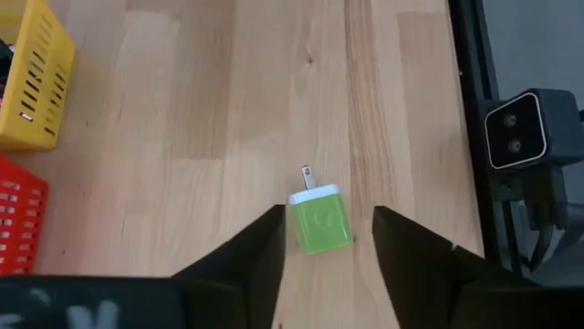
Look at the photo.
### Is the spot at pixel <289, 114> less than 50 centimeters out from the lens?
yes

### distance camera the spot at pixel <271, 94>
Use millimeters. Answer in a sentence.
The spot at pixel <271, 94> sits 234 millimeters from the camera.

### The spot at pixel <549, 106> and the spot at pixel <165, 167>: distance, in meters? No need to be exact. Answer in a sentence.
The 3D distance between the spot at pixel <549, 106> and the spot at pixel <165, 167> comes to 0.25 meters.

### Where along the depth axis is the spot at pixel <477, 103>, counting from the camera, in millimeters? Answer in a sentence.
The spot at pixel <477, 103> sits 231 millimeters from the camera.

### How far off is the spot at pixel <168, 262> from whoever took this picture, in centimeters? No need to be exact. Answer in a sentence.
Seen from the camera, the spot at pixel <168, 262> lies at a depth of 20 centimeters.

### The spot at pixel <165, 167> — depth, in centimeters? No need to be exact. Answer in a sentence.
Along the camera's viewing axis, the spot at pixel <165, 167> is 22 centimeters out.

